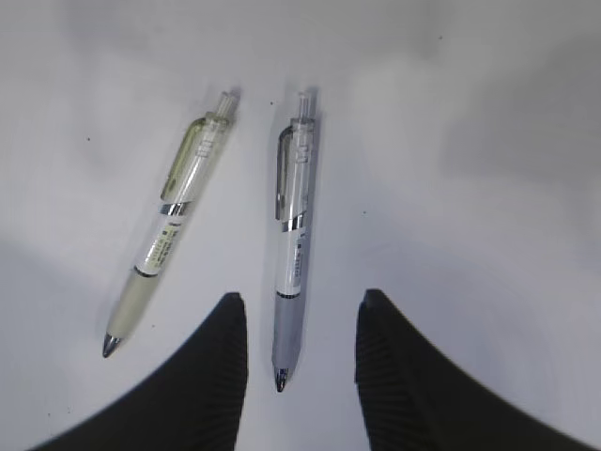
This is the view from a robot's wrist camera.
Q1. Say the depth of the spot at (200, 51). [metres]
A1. ~0.207 meters

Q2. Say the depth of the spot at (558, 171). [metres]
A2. ~0.207 meters

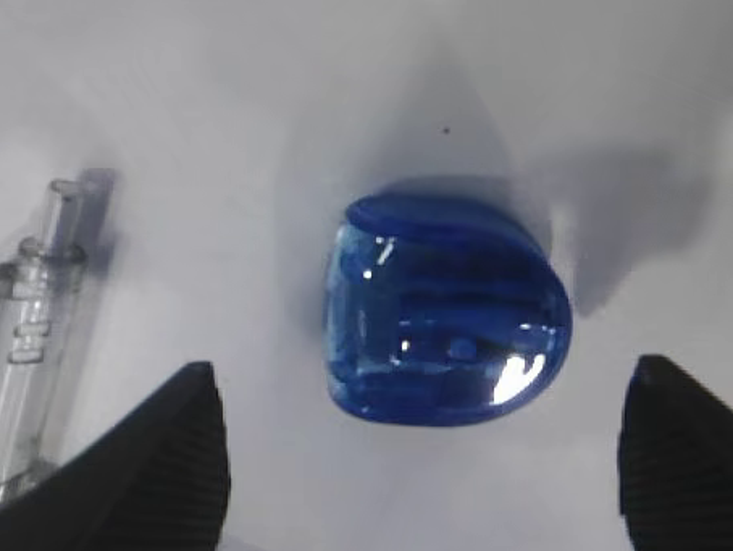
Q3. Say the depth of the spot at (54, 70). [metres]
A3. ~0.133 meters

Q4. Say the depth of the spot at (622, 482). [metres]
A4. ~0.120 meters

